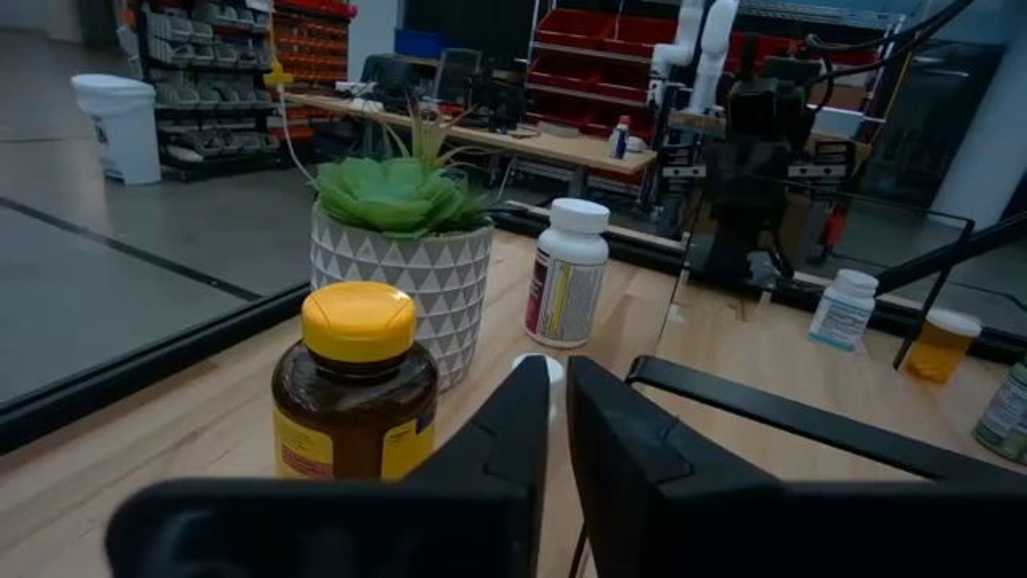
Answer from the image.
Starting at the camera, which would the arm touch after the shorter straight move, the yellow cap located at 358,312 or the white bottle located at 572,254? the yellow cap
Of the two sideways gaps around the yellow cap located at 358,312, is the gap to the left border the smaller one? yes
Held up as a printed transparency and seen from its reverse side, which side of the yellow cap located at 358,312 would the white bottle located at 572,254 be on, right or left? left
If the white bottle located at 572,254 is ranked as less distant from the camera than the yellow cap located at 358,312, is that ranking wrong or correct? wrong
